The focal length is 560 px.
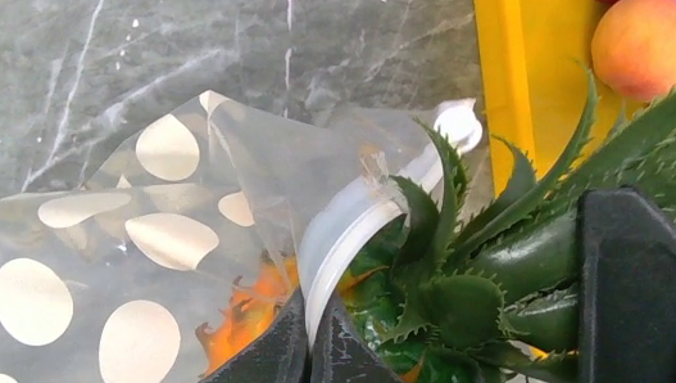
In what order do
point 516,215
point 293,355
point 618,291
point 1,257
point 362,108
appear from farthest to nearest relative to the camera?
point 362,108, point 1,257, point 516,215, point 618,291, point 293,355

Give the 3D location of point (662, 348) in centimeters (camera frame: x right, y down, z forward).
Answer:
(7.6, 3.7, 12.6)

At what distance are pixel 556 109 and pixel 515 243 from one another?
334 mm

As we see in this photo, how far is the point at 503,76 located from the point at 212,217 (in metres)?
0.221

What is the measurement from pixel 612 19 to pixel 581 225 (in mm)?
342

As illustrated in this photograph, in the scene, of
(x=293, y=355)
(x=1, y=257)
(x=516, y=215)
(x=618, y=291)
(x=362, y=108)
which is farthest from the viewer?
(x=362, y=108)

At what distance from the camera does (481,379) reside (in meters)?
0.158

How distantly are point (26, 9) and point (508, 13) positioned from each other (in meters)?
0.305

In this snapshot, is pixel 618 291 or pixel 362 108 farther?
pixel 362 108

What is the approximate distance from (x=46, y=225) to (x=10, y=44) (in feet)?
0.370

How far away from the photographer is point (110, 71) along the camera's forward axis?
1.187 feet

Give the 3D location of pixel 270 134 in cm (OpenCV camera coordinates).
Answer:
(-4.7, -3.9, 38.9)

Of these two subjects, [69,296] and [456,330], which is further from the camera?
[69,296]

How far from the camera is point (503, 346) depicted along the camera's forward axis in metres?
0.157

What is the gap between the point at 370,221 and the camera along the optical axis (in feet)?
0.478

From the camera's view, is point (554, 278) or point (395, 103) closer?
point (554, 278)

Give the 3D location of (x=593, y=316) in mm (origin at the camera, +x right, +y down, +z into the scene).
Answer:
(63, 31, 133)

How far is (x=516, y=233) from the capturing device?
0.517ft

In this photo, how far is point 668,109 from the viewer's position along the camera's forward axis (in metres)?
0.153

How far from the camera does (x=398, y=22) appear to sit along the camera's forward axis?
416 mm

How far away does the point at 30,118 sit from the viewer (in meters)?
0.349

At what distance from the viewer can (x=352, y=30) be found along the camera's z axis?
406 mm

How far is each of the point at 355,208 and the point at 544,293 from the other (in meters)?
0.058
